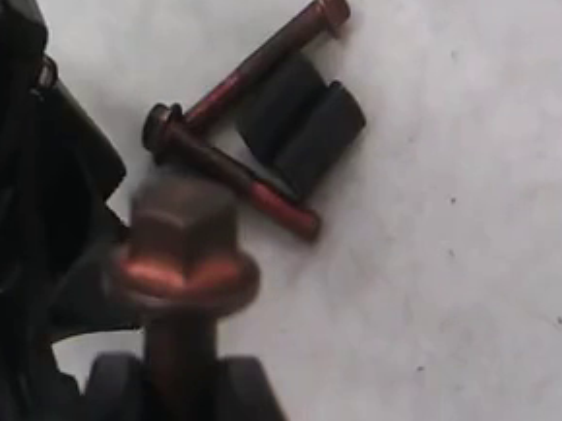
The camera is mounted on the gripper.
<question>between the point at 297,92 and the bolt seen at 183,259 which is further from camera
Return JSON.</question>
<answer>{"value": "point at 297,92"}</answer>
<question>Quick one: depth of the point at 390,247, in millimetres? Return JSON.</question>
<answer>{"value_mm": 326}</answer>
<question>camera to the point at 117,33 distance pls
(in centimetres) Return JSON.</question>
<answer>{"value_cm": 35.4}</answer>
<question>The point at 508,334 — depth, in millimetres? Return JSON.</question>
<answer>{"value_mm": 310}</answer>
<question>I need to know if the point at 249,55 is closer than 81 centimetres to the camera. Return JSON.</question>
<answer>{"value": true}</answer>
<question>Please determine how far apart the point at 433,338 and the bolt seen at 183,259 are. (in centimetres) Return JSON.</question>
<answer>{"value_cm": 21.7}</answer>
